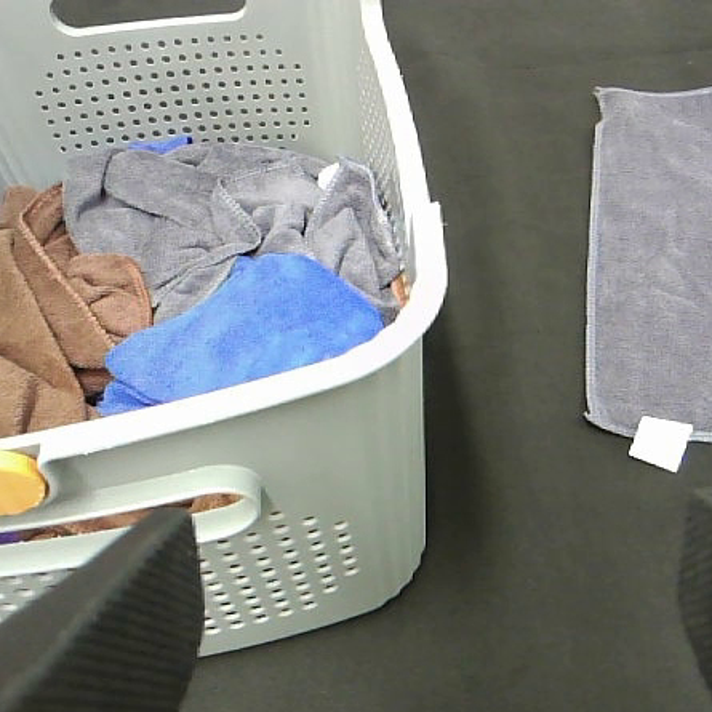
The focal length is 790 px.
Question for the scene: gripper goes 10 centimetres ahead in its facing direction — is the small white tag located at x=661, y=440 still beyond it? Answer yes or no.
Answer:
yes
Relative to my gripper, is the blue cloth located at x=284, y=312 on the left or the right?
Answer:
left
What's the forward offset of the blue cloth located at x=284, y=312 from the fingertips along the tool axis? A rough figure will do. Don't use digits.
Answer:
thirty centimetres
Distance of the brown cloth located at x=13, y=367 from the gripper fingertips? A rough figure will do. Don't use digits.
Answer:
thirty-four centimetres
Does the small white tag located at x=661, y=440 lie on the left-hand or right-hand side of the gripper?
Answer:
right
